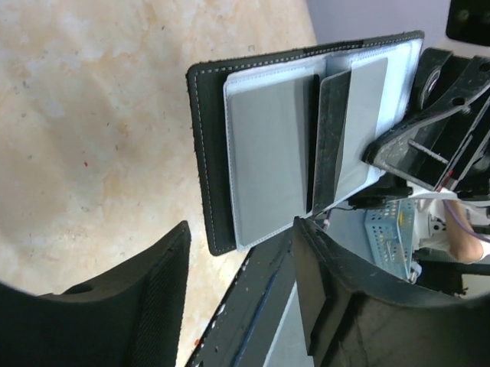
[request] Looking at the gripper, is the card holder at (208, 74) off to its left or its right?
[reply] Left
[request] Would the hand remain short of the card holder at (208, 74) following a 2 centimetres forward move along its axis? Answer yes or no.
[reply] Yes
